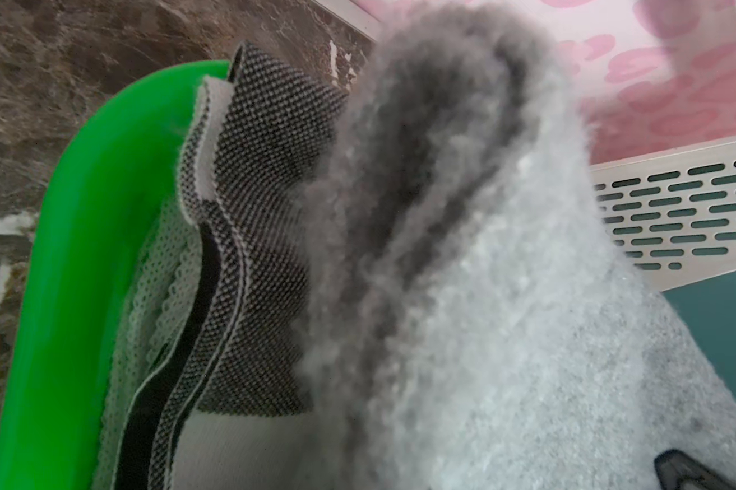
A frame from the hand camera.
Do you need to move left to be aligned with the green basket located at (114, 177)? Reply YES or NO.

YES

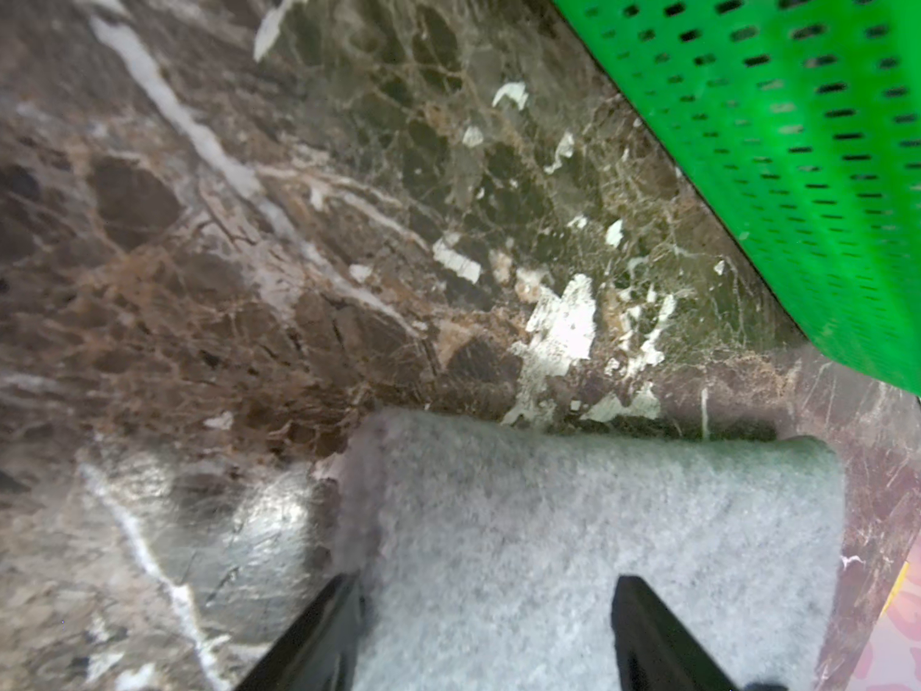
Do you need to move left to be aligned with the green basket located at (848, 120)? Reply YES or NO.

NO

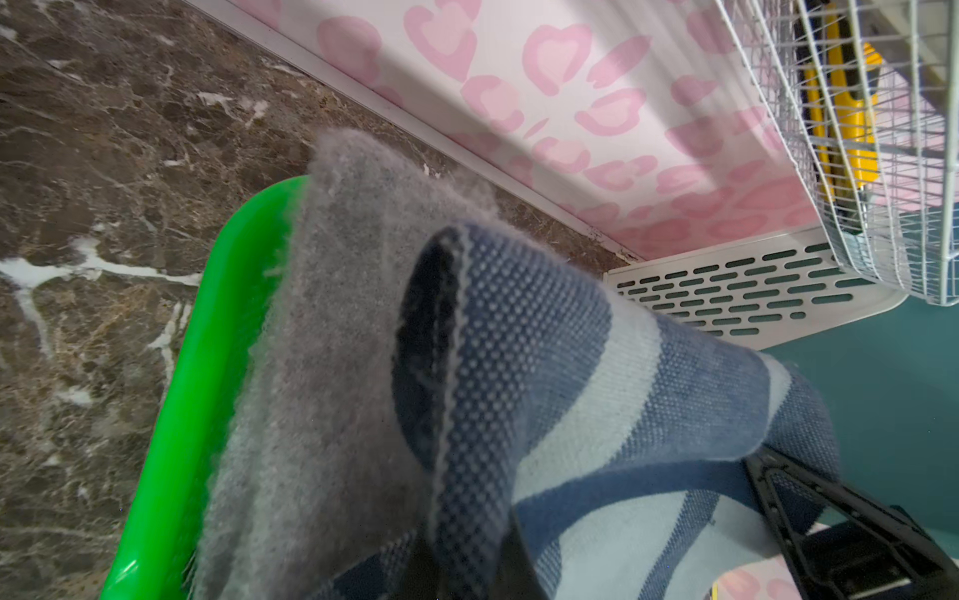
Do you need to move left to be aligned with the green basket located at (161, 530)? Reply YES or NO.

YES

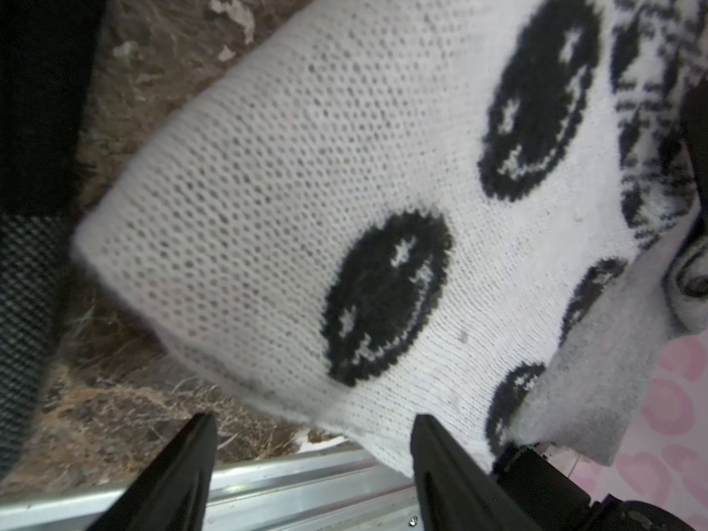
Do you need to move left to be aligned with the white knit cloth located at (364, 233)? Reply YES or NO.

NO

